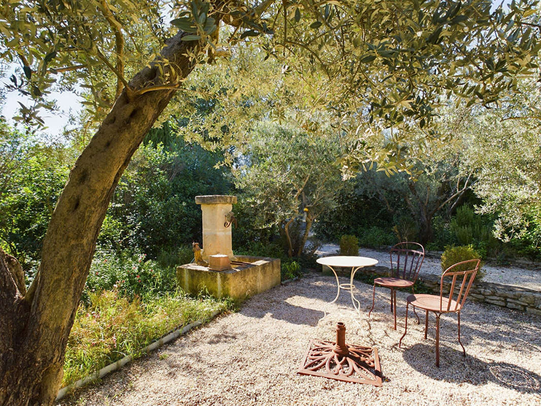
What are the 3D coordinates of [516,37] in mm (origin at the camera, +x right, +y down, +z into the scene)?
(1254, -841, 1625)

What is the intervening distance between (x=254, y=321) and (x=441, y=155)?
17.1ft

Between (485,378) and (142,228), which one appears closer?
(485,378)

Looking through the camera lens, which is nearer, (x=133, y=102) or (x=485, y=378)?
(x=133, y=102)

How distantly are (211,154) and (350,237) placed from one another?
7.46m

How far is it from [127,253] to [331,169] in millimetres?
4904

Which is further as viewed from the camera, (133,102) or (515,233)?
(515,233)

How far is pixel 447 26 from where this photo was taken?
164cm

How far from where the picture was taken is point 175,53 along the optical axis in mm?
1902

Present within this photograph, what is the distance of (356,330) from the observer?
168 inches

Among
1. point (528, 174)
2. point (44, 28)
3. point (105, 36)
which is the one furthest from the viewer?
point (528, 174)

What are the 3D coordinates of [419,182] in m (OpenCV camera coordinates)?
(5.04, -0.68, 10.80)

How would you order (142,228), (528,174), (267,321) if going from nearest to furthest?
1. (267,321)
2. (528,174)
3. (142,228)

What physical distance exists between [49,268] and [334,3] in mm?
1930

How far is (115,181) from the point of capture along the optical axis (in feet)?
5.74

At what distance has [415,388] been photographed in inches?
115

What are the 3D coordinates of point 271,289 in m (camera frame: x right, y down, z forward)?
(0.02, 1.73, 6.41)

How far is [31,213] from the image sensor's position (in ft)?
19.1

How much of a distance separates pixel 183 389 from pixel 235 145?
11.2 ft

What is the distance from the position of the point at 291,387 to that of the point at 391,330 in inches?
79.0

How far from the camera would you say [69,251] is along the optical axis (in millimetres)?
1593

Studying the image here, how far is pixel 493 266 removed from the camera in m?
8.71

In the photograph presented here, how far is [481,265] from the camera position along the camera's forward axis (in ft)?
19.2
